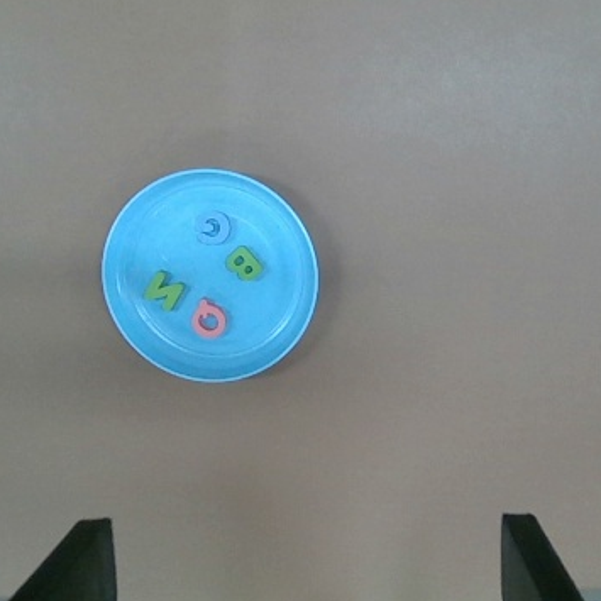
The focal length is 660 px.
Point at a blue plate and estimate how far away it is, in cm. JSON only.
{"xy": [209, 259], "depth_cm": 61.6}
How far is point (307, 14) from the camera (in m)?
0.577
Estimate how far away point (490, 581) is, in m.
0.678
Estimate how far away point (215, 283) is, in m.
0.619
